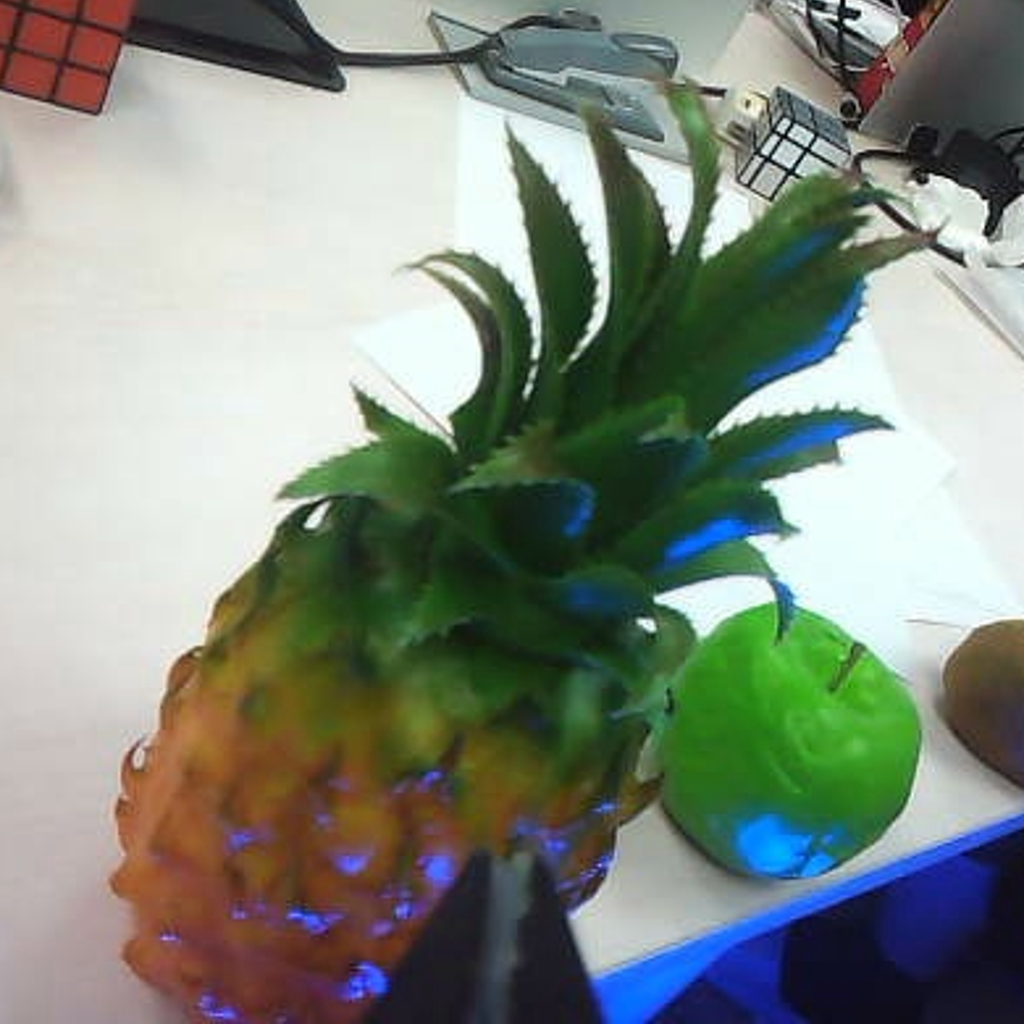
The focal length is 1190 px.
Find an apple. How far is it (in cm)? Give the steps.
Position in the image: (794, 746)
Endpoints: (694, 847), (870, 652)
Size in the image = sqrt((870 - 694)^2 + (847 - 652)^2) = 263 px
Real size: about 8.0 cm
Depth = focal length * real size / size in the image = 1190 * 8.0 / 263 = 36.2 cm
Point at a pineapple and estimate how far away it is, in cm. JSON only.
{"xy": [376, 815], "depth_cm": 20.9}
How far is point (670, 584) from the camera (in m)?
0.212
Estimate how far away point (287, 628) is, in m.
0.218
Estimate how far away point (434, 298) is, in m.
0.525
